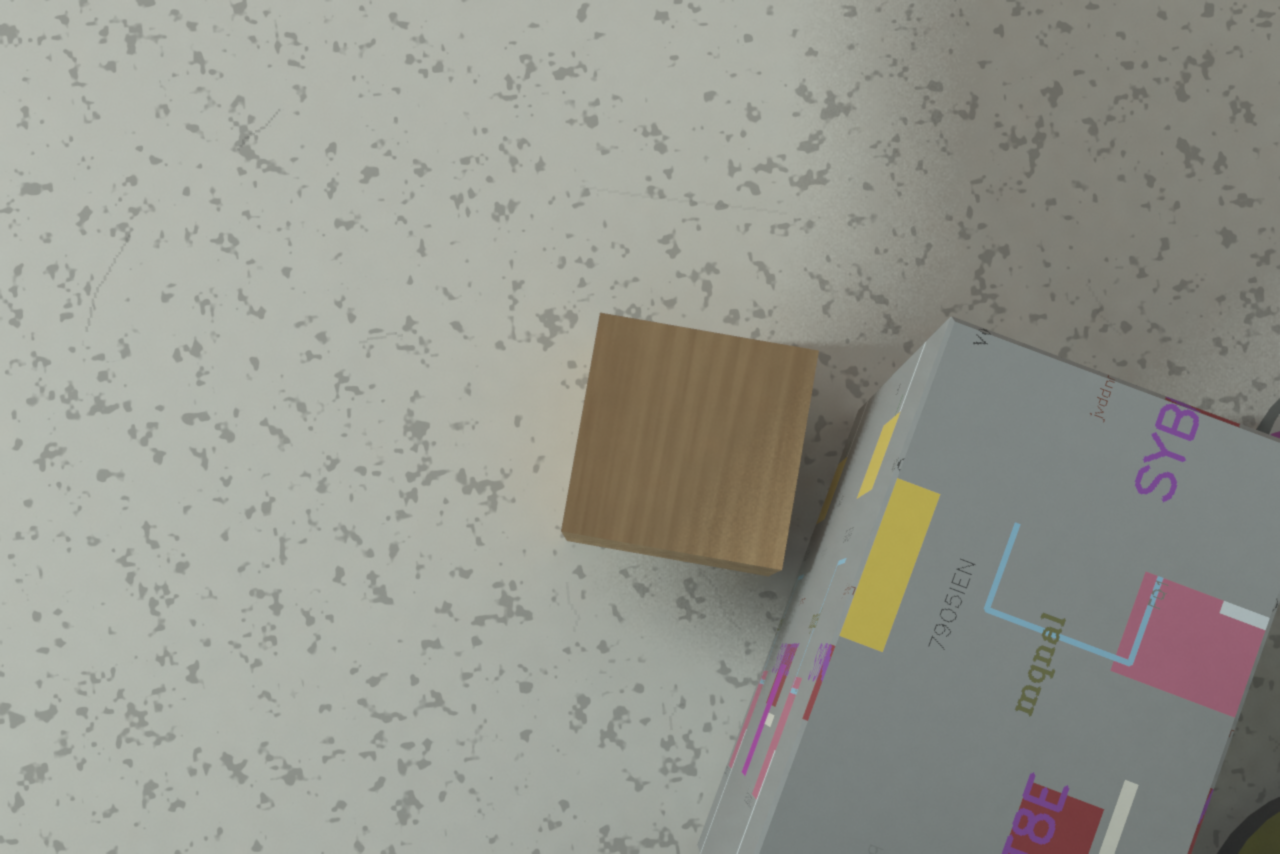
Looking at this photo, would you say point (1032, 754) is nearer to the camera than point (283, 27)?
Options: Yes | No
Yes
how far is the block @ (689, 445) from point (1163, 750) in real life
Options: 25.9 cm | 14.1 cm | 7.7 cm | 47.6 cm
14.1 cm
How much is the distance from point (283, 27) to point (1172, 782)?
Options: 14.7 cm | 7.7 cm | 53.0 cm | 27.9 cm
27.9 cm
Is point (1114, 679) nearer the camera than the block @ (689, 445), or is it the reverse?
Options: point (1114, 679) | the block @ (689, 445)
point (1114, 679)
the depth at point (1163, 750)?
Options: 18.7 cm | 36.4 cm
36.4 cm
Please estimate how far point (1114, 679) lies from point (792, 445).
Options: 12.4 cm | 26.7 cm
12.4 cm
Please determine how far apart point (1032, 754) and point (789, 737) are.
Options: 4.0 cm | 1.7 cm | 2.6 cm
4.0 cm
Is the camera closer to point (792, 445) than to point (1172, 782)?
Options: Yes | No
No
